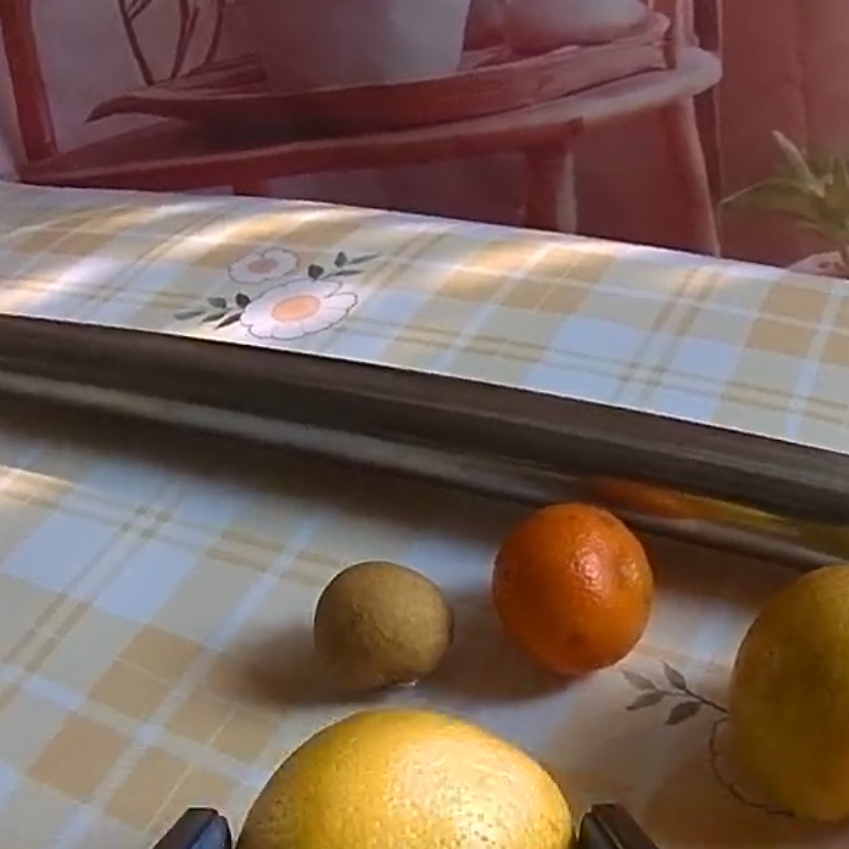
<question>Which vertical line of a 3x3 composition grid lies farther from the mandarin at (573,586): left or right?</question>
<answer>left</answer>
<question>Turn the picture a quarter turn counterclockwise: would the mandarin at (573,586) be below or above the kiwi?</question>
<answer>above</answer>
